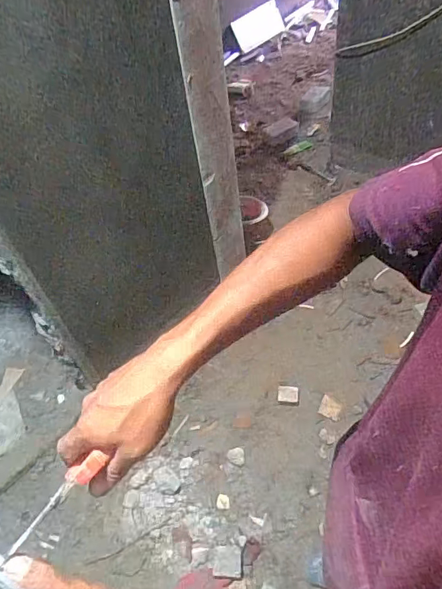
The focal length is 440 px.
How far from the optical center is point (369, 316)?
5.949 ft

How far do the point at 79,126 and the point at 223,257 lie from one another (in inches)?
40.39

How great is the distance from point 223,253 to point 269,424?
2.395ft

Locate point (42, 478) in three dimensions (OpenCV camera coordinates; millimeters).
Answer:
(-610, 628, 1501)

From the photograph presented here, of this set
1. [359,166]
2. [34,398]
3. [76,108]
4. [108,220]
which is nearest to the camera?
[76,108]

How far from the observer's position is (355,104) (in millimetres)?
2404

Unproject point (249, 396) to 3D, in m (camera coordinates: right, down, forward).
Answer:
(0.106, 0.385, 1.665)

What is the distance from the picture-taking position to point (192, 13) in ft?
3.83

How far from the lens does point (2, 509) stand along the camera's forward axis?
1.44m

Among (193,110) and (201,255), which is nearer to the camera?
(193,110)

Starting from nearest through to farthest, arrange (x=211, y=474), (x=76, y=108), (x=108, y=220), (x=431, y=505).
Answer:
(x=431, y=505), (x=76, y=108), (x=108, y=220), (x=211, y=474)

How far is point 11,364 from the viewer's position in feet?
6.88

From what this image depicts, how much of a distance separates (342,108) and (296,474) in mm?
1921

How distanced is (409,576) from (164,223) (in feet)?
3.83

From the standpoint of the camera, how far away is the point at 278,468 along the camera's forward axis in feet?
4.81

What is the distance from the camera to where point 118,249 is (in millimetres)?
1352

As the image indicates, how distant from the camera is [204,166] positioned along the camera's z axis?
1.58 m

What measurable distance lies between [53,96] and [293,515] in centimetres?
129.9

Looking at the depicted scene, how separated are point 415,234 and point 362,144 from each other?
247.4 cm

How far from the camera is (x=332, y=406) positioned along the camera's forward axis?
1.60m

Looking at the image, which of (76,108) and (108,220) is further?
(108,220)

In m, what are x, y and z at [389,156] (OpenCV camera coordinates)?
(0.917, -0.751, 2.416)

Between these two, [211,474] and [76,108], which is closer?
[76,108]
